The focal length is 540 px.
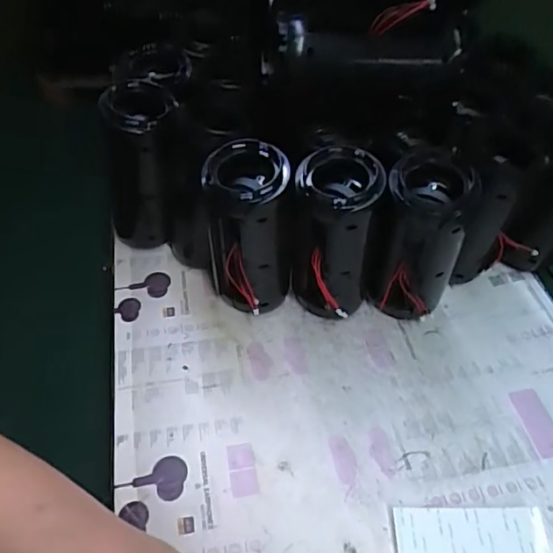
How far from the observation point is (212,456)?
1.263ft

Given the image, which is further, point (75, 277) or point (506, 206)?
point (75, 277)

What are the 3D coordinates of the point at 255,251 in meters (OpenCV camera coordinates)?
(-0.015, -0.019, 0.403)

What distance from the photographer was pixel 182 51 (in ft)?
1.620

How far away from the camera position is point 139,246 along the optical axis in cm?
52.9

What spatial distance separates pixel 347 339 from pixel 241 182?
160 millimetres

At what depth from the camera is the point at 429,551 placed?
1.120 ft

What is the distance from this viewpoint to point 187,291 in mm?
489

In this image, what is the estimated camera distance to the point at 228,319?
1.534ft

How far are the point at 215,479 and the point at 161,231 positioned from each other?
238 millimetres

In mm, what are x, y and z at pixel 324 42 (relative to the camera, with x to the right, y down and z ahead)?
(34, -165, 384)

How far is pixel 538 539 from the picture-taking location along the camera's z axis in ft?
1.121

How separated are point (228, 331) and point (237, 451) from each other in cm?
10.5

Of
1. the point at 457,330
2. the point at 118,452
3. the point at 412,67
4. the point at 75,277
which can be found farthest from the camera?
the point at 75,277

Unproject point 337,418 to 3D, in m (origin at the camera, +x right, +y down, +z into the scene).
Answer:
(0.046, 0.106, 0.408)

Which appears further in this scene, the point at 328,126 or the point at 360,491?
the point at 328,126

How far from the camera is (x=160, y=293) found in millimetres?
487

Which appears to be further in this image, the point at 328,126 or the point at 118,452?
the point at 328,126

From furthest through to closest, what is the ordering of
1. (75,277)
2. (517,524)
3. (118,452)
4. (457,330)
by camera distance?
1. (75,277)
2. (457,330)
3. (118,452)
4. (517,524)

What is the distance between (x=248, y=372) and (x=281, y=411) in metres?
0.043

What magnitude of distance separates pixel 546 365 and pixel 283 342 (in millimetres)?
216

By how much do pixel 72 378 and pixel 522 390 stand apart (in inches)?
21.70

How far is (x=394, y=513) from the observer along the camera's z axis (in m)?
0.356
